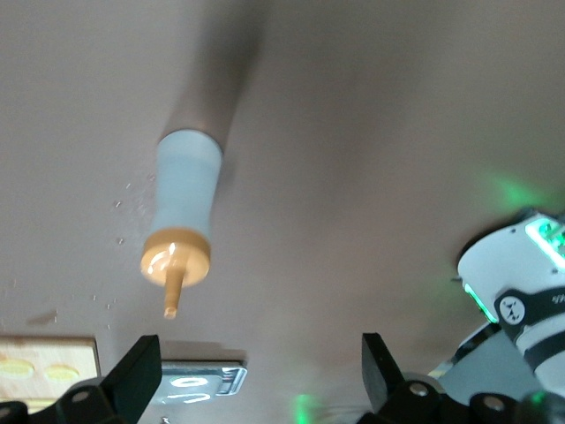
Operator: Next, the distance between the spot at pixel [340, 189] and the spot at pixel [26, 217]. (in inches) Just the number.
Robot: 15.4
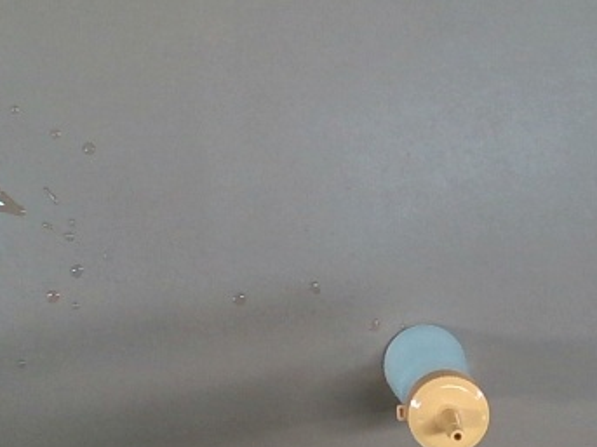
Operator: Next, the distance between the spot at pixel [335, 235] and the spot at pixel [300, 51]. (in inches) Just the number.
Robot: 6.3
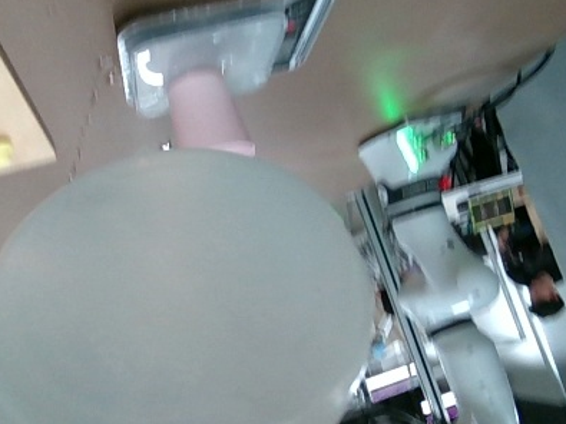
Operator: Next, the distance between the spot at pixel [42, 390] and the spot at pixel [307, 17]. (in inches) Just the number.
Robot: 20.2
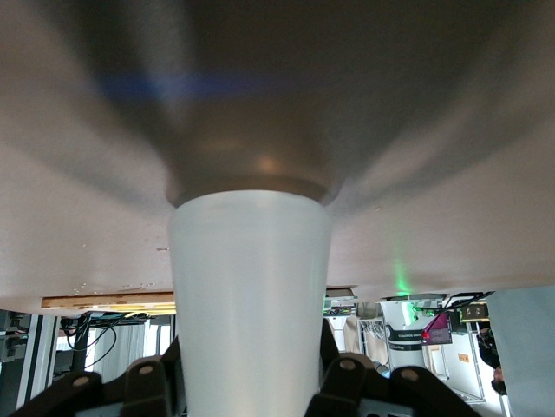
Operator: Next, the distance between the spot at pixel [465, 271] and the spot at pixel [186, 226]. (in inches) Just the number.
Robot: 19.0
